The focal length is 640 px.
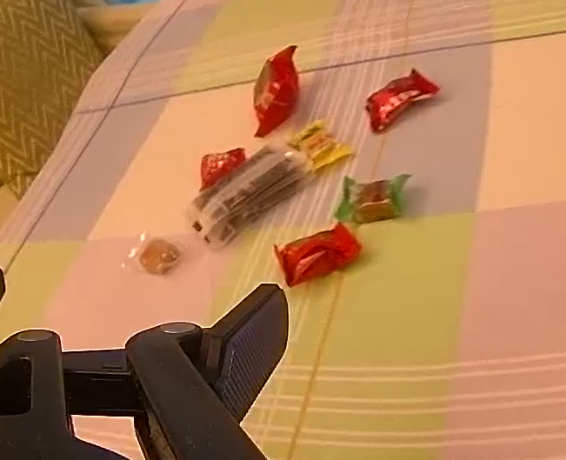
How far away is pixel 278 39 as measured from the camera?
1.912 feet

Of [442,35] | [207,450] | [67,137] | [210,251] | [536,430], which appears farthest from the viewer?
[67,137]

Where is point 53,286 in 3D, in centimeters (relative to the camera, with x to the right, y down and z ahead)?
(-17.3, 4.5, 46.8)

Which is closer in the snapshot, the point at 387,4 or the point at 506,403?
the point at 506,403

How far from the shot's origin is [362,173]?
41.8 centimetres

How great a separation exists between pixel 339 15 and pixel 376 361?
36.7 cm

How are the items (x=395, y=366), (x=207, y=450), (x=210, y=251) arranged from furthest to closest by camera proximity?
(x=210, y=251) → (x=395, y=366) → (x=207, y=450)

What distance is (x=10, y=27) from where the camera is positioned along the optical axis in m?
1.256

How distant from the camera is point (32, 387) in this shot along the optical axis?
3.17 inches

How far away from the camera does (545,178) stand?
1.150ft

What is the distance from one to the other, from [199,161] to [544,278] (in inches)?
11.27

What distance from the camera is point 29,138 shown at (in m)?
1.298

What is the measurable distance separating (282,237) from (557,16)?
0.884 ft

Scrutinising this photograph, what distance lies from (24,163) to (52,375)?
132.5 centimetres

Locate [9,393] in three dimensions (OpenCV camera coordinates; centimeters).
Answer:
(-4.0, 2.4, 8.6)

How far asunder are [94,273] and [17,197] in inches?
37.45

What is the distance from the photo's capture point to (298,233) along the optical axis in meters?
0.405

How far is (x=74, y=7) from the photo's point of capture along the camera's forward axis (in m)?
1.387

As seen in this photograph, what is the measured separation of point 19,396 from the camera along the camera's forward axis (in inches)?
3.44

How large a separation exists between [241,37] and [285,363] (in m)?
0.378

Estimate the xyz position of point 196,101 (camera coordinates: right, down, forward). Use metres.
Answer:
(-0.079, -0.112, 0.572)

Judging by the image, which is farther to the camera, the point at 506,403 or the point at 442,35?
the point at 442,35
